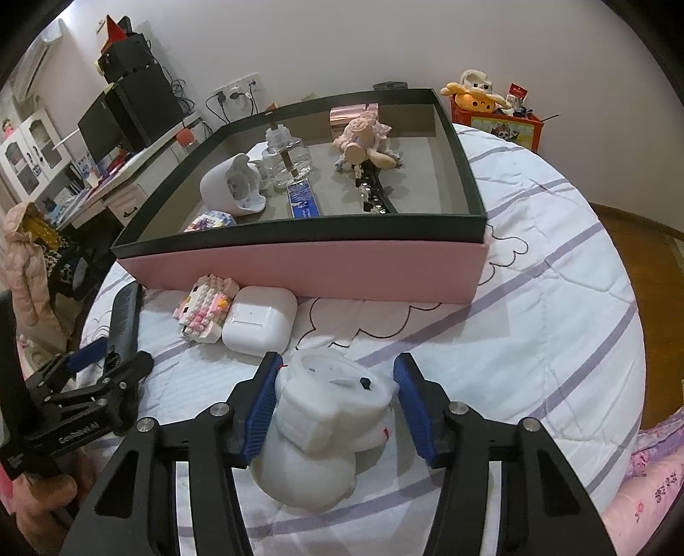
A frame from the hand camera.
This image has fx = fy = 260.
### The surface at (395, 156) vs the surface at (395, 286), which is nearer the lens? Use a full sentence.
Checking the surface at (395, 156) against the surface at (395, 286), the one with less depth is the surface at (395, 286).

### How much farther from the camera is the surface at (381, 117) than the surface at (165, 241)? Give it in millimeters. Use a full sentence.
Behind the surface at (165, 241), at a greater camera distance, sits the surface at (381, 117), by 105 millimetres.

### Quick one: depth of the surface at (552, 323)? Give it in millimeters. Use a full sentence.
Relative to the camera, the surface at (552, 323) sits at a depth of 110 millimetres.

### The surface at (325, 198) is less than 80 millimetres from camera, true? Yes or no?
No

